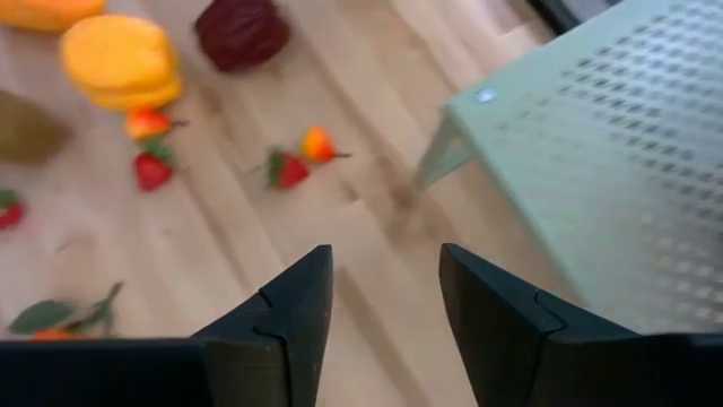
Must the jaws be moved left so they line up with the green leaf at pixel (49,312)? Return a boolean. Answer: true
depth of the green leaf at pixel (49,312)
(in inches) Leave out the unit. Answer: 11.3
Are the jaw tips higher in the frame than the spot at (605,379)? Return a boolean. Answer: true
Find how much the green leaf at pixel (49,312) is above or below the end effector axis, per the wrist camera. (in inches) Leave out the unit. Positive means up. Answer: -5.0
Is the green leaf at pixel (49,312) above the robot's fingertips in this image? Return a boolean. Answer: false
